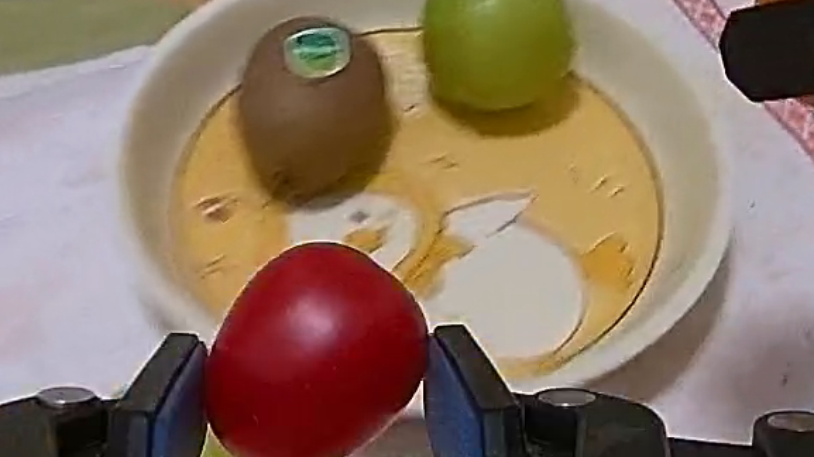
[request] Split the photo with one vertical cut so the small red fruit at (316, 358) and the green apple at (495, 21) land in different parts: is the green apple at (495, 21) in the right or left part?
[reply] right
[request] Which way, left or right, should the view swing so the shot moves off the green apple at (495, 21) and onto the small red fruit at (316, 358)?
[reply] left
[request] Does `assert z(the small red fruit at (316, 358)) >= z(the green apple at (495, 21))` pass, with z the distance along the camera's optical axis?
[reply] no
